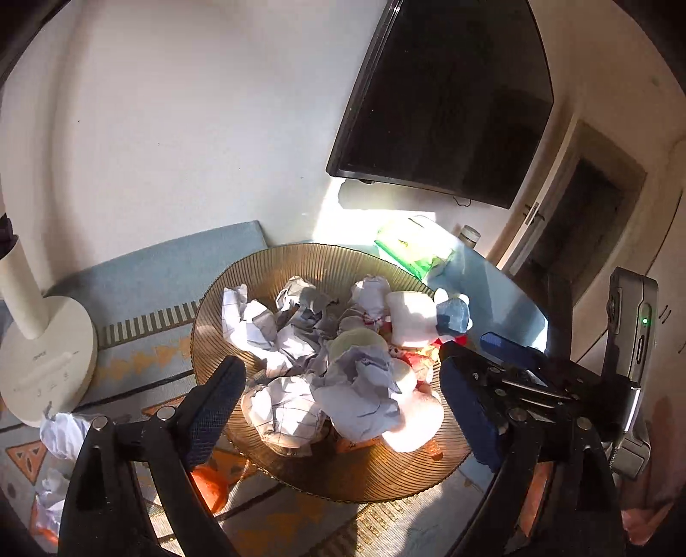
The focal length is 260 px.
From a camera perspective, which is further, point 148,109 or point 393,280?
point 393,280

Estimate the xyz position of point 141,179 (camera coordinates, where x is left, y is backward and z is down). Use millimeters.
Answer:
(219, -213, -119)

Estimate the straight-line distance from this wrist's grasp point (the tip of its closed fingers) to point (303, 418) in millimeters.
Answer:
64

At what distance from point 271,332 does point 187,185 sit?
0.673ft

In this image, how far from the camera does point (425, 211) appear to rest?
0.68 meters

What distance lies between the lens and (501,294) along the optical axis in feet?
1.51

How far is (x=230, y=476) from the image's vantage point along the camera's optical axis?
0.490 ft

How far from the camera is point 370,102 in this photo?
0.22 meters

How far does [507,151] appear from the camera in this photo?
53.6 centimetres

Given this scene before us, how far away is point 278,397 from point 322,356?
0.203 feet

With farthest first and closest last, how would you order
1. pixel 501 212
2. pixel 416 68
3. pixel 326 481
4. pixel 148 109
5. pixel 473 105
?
pixel 501 212 > pixel 473 105 > pixel 416 68 > pixel 148 109 > pixel 326 481

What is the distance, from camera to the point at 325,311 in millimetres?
252

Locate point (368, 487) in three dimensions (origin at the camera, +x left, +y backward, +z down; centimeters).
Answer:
(-1.8, -13.0, 12.6)

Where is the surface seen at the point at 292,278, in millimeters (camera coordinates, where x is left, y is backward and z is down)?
(52, -288, -9)

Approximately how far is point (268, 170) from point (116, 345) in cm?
28.3

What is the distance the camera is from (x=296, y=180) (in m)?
0.36

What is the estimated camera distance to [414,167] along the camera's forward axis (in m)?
0.34

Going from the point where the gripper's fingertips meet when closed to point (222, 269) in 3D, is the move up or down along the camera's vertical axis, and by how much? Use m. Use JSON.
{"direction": "up", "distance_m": 0.056}

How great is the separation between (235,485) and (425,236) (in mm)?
487

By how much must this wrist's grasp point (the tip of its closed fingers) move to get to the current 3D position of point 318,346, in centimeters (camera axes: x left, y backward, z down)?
(1.8, -9.2, 1.7)

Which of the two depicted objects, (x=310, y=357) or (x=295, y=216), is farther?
(x=295, y=216)

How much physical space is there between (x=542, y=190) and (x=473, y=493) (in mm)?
1821

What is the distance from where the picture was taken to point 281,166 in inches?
13.06

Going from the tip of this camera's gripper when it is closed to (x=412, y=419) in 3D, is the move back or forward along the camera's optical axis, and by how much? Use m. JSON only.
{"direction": "forward", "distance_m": 0.035}

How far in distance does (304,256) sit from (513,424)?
26.5 centimetres

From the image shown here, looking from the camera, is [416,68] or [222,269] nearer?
[416,68]

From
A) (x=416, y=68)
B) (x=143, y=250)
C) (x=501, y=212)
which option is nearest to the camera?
(x=416, y=68)
